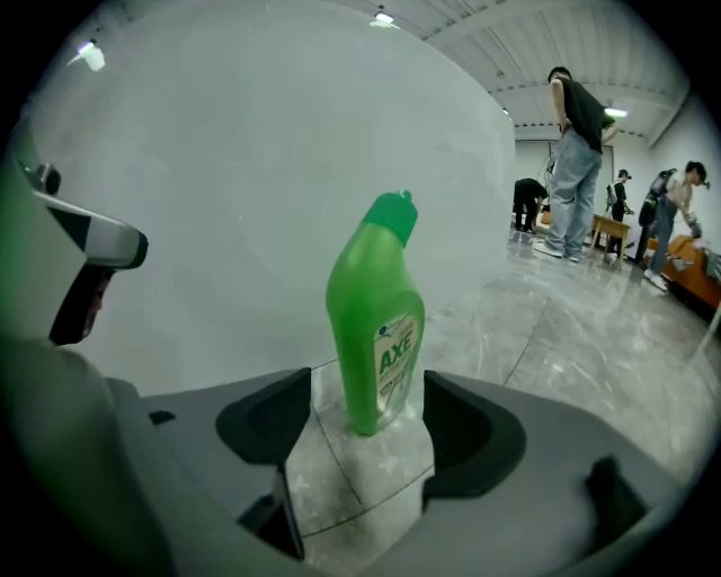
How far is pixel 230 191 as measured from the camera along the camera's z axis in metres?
0.13

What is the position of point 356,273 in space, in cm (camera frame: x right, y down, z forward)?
(-0.3, -0.8, 9.0)

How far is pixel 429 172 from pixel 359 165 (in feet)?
0.42

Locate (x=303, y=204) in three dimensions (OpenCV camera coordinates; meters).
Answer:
(-0.067, -0.094, 0.175)

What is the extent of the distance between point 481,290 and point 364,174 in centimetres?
48.6

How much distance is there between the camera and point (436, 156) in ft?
0.75

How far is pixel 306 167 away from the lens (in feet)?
0.52

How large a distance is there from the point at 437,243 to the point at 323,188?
0.754 ft

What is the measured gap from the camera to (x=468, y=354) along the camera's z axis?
259 mm

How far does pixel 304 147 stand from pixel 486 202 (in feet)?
1.40

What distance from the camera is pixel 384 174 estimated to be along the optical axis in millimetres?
204

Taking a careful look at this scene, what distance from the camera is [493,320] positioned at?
0.33 metres

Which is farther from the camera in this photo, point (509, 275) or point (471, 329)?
point (509, 275)

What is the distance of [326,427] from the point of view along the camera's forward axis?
0.17 metres

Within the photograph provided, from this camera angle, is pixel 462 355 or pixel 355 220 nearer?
pixel 355 220

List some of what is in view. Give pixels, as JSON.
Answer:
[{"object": "bottle", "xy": [376, 327]}]

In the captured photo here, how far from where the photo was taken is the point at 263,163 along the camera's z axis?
0.14 m

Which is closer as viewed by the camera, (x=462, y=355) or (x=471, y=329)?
(x=462, y=355)
